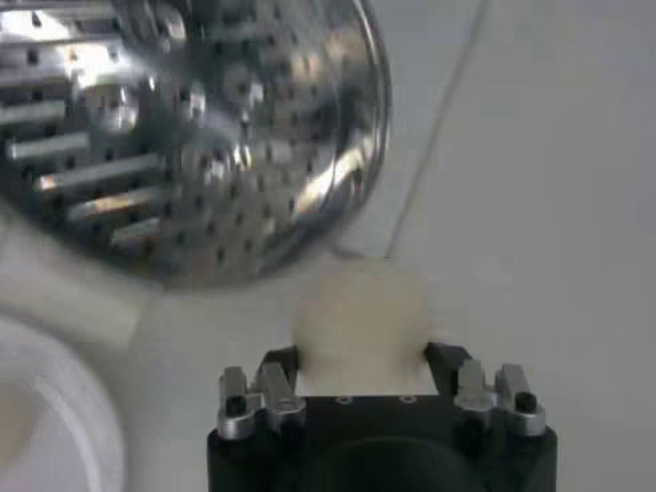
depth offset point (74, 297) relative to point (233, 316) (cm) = -24.5
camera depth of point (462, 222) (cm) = 66.9
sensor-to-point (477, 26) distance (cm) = 73.6
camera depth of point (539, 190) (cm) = 75.7
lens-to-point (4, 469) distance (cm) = 38.6
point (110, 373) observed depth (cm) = 43.6
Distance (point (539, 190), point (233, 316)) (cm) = 56.9
